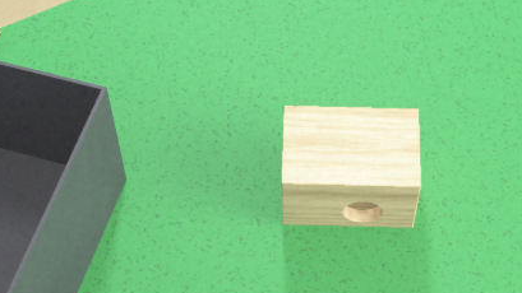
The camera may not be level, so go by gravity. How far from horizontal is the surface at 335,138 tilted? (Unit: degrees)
0

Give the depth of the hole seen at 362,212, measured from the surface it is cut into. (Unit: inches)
0.3

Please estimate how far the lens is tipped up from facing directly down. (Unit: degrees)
34

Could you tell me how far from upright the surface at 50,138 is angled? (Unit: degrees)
0

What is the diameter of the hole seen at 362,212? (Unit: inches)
0.9

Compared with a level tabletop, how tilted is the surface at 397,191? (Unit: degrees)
88

